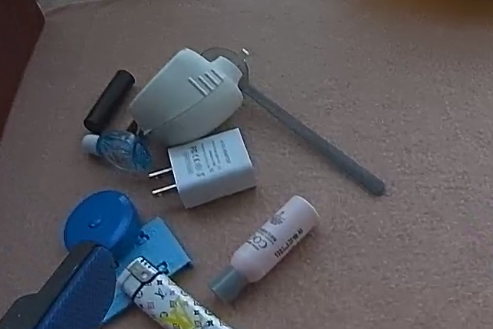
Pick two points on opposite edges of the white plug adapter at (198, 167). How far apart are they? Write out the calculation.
True span: about 3.7 cm
Opposite edges: (191, 143), (209, 201)
Span in the image = sqrt((209 - 191)^2 + (201 - 143)^2) = 61 px
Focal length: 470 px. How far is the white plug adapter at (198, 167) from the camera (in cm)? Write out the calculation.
Distance = focal length * true span / span in the image = 470 * 3.7 / 61 = 28.5 cm
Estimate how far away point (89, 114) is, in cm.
31.4
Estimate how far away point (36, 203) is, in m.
0.283
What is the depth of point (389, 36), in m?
0.375
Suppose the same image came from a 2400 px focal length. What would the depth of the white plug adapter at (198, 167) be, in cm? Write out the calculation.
Distance = focal length * true span / span in the image = 2400 * 3.7 / 61 = 145.6 cm
